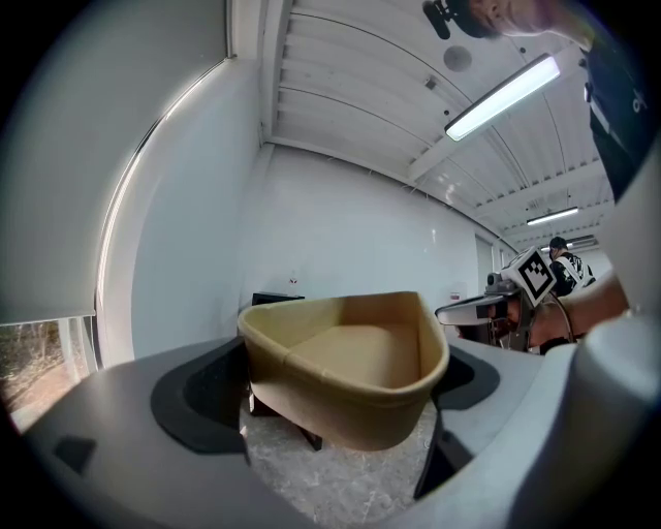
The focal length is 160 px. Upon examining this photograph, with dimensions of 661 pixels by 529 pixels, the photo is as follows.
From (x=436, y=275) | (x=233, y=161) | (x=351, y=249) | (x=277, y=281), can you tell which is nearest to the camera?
(x=233, y=161)

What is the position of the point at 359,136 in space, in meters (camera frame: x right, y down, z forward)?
(0.336, -1.542, 1.598)

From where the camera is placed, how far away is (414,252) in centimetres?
206.2

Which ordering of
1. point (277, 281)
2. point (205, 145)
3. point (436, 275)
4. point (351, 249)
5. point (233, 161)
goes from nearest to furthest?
1. point (205, 145)
2. point (233, 161)
3. point (277, 281)
4. point (351, 249)
5. point (436, 275)

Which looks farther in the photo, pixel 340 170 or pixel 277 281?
pixel 340 170

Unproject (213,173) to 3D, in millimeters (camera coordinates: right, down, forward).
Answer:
(-753, -564, 763)

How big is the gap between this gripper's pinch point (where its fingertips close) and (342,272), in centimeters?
158.4

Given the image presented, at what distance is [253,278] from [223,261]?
331mm

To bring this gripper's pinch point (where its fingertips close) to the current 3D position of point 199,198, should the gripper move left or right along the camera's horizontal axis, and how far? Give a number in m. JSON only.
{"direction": "left", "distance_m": 0.768}

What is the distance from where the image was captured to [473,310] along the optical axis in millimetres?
173

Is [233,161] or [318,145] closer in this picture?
[233,161]

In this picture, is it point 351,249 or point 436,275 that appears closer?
point 351,249

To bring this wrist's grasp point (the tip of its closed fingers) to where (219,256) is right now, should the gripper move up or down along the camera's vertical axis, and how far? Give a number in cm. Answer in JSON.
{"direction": "up", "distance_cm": 9.6}

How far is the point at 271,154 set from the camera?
1561 mm

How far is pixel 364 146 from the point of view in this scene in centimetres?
173.6

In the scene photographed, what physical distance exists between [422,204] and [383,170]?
0.916 metres

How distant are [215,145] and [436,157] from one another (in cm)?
223.0

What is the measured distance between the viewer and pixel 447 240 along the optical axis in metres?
2.361

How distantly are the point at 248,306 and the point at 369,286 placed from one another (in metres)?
1.306

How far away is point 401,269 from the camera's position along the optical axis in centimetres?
194.9

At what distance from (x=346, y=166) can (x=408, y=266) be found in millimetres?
1586

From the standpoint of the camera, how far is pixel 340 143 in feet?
5.590

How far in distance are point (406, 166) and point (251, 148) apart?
2058mm

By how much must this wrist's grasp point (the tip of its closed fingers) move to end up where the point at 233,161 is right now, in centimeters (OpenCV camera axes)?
(-79.8, -86.1, 88.9)

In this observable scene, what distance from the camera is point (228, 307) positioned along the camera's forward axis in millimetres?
1233

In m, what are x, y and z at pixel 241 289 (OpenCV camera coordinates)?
(-0.871, 0.264, 1.351)

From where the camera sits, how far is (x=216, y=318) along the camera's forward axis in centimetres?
106.9
